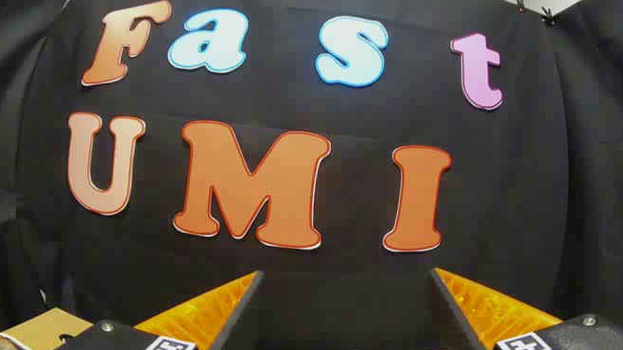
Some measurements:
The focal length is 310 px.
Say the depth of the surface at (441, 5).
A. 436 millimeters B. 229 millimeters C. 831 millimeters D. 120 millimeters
C.

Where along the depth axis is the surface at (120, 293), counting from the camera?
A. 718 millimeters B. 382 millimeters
A.

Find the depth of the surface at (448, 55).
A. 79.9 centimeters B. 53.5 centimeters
A.

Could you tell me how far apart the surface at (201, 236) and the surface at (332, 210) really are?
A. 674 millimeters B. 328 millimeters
B.

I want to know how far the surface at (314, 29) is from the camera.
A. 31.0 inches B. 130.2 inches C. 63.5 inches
A.

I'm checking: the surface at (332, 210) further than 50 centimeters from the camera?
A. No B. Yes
B.

